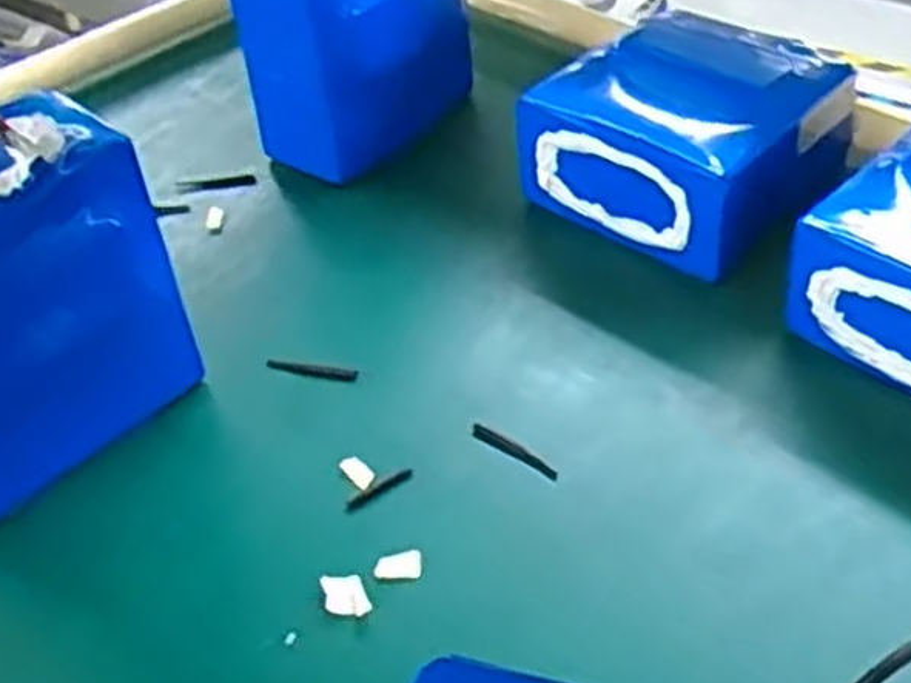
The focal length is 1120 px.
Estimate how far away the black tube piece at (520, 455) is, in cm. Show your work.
Opposite edges: (471, 426), (558, 475)
Real size ≈ 4.8 cm
Size in pixels = √((558 − 471)² + (475 − 426)²) = 100 px
Distance from the camera = focal length × real size ÷ size in pixels = 1120 × 4.8 ÷ 100 = 53.8 cm
